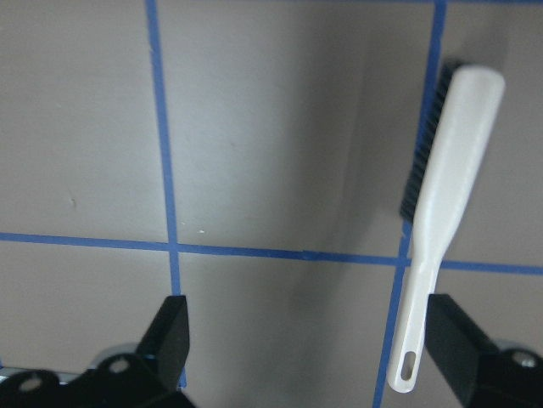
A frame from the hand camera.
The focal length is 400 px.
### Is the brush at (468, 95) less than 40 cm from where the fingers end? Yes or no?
Yes

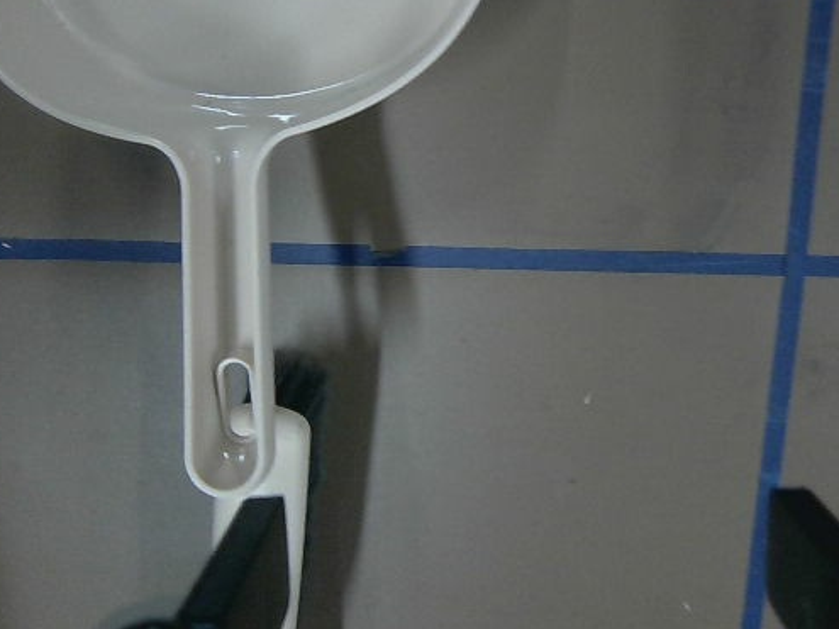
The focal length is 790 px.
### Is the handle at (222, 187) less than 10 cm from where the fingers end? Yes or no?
No

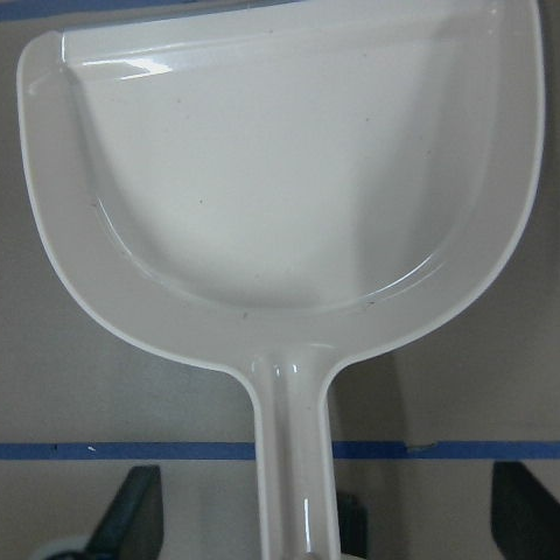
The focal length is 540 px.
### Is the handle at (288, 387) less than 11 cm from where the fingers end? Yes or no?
Yes

